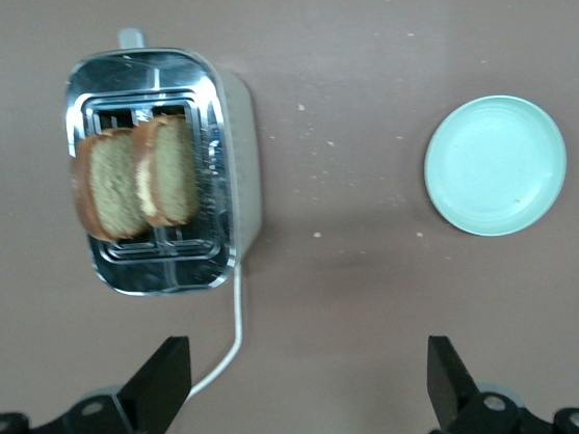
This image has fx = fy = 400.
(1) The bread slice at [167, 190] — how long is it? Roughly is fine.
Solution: Around 10 centimetres.
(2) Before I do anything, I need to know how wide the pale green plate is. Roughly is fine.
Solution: Around 20 centimetres.
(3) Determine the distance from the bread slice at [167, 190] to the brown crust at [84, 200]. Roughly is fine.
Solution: Around 7 centimetres.
